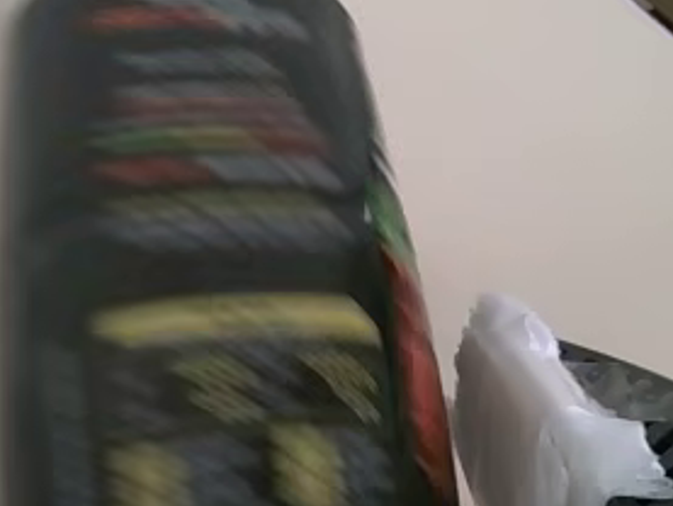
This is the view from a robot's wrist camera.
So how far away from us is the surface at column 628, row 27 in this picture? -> Around 0.309 m.
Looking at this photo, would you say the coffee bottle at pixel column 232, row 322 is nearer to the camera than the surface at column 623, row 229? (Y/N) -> Y.
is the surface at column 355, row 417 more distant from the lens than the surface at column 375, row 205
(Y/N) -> N.
